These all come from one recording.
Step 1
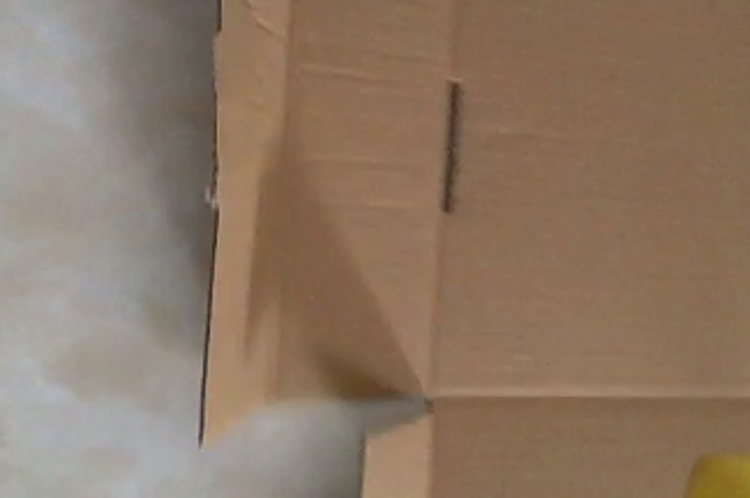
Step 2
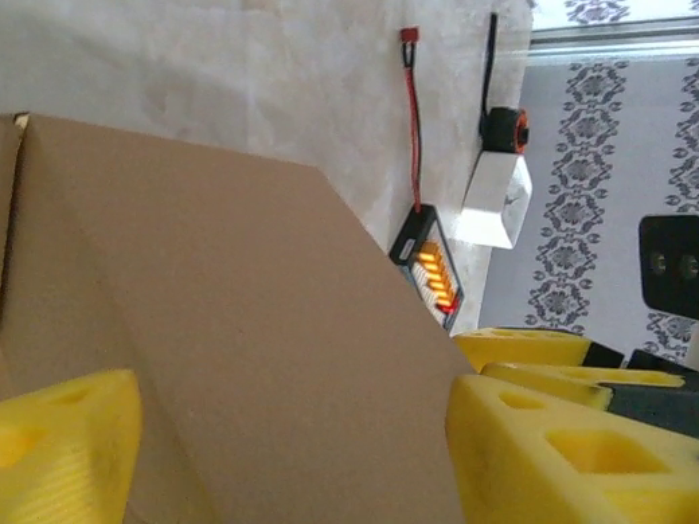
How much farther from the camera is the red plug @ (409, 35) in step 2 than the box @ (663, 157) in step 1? 11.3 centimeters
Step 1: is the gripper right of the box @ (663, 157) No
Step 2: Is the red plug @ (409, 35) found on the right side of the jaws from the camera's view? Yes
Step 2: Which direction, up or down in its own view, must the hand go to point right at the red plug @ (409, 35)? Up
